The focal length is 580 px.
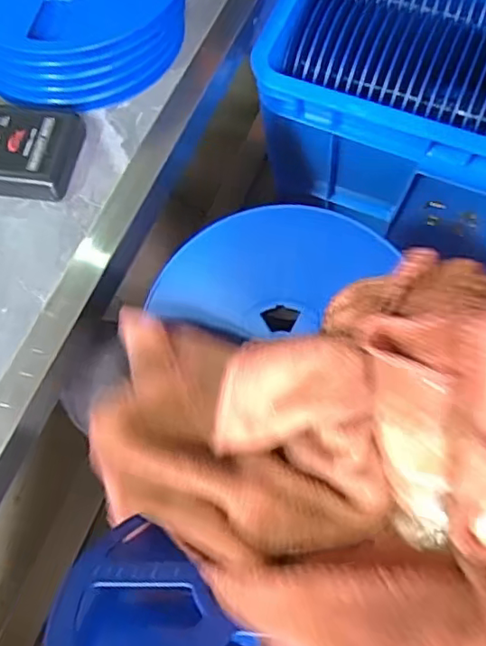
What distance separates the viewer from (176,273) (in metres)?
0.357

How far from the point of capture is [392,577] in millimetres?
186

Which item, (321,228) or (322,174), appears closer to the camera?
(321,228)

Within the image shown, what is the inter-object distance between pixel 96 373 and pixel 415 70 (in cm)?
46.8

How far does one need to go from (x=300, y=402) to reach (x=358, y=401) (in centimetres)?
2.1

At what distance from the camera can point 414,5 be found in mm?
640

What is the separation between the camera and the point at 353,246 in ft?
1.109

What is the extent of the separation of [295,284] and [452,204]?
1.235 ft

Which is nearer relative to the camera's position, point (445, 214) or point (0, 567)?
point (445, 214)

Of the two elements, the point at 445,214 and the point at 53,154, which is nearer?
the point at 53,154

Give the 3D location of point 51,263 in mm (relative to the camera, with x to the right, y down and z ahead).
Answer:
(-131, -42, 392)

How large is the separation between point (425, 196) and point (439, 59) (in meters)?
0.145

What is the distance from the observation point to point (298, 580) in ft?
0.619

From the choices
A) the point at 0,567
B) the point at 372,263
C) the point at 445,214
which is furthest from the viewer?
the point at 0,567

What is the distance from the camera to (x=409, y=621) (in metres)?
0.174

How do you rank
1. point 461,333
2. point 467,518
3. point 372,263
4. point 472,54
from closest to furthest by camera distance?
point 461,333, point 467,518, point 372,263, point 472,54

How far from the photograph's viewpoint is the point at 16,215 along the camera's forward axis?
40.6 cm

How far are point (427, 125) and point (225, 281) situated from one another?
10.93 inches

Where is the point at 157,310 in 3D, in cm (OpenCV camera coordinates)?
(-5.2, -0.8, 35.1)

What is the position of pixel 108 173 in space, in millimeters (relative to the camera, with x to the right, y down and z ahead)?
(-99, -111, 418)

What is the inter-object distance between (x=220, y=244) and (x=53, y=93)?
0.642 ft

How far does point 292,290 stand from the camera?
34.5 cm

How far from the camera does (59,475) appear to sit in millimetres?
784
